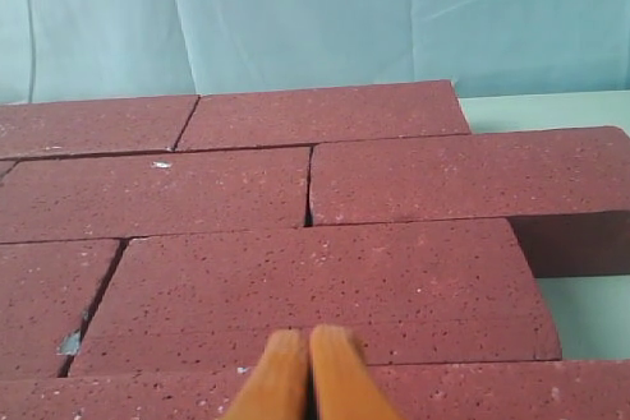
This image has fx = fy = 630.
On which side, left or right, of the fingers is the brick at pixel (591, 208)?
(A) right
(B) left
(A) right
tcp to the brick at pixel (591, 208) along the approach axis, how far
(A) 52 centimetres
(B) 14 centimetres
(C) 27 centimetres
(C) 27 centimetres
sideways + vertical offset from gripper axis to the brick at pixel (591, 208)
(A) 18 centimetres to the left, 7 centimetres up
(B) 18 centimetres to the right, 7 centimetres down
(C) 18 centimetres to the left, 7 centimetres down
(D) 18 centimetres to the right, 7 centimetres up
(B) 18 centimetres to the right, 7 centimetres down
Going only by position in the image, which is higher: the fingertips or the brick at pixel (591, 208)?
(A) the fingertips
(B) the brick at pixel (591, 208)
(B) the brick at pixel (591, 208)
